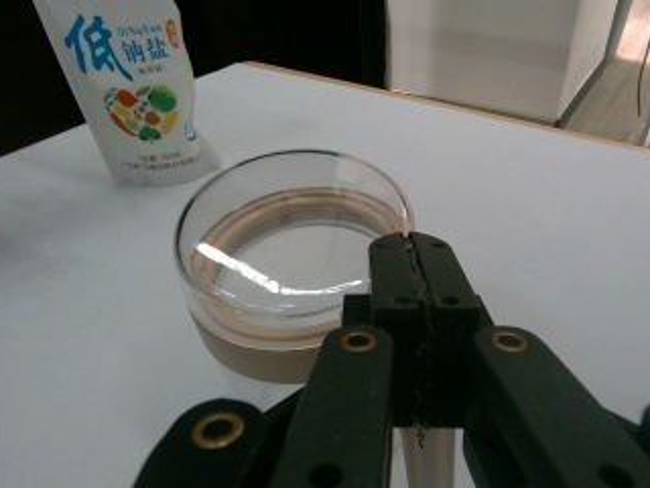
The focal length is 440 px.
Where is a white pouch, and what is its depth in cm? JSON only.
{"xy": [116, 41], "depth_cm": 30.1}
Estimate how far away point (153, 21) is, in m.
0.300
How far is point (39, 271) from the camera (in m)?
0.296
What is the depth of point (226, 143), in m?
0.421
